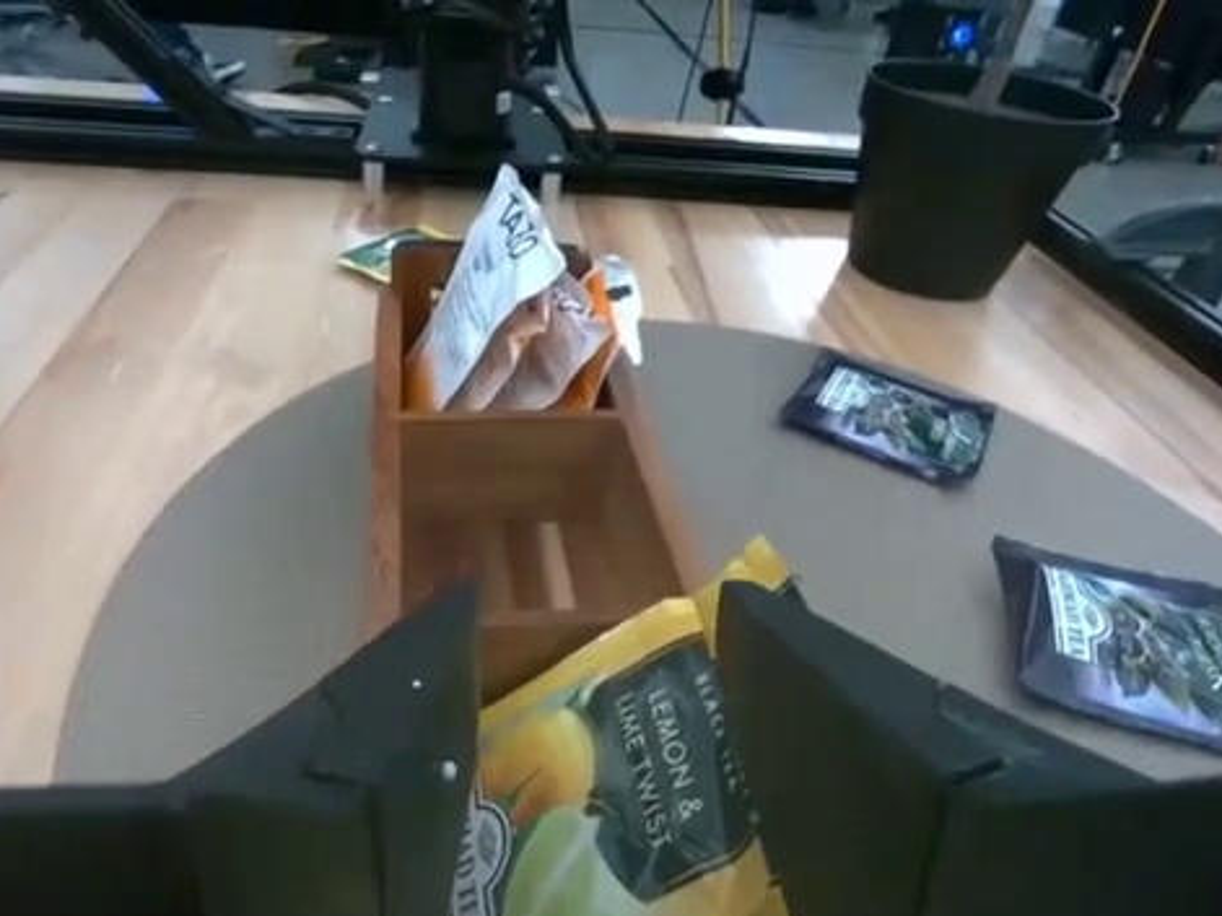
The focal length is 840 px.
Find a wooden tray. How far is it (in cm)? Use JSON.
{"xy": [522, 502], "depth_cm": 25.6}
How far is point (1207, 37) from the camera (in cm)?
348.5
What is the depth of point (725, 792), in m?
0.144
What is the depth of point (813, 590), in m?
0.263
